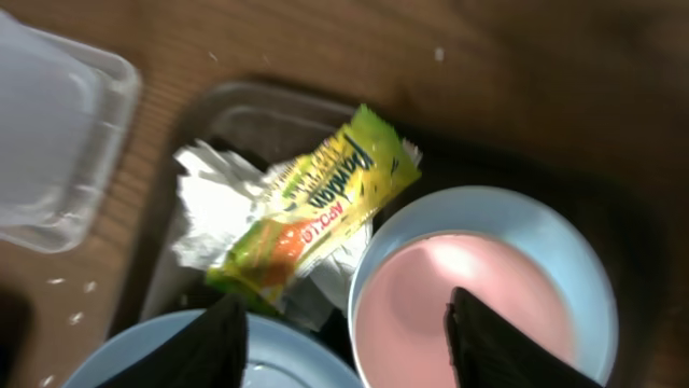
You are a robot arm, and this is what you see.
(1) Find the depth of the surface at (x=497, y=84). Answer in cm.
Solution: 22.3 centimetres.
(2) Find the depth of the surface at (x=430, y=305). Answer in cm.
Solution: 20.1 centimetres.
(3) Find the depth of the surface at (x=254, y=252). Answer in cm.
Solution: 19.3 centimetres.
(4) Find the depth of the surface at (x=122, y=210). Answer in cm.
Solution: 23.7 centimetres.
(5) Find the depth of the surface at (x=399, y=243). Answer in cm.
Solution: 16.9 centimetres.
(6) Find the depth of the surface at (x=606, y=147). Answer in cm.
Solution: 21.3 centimetres.
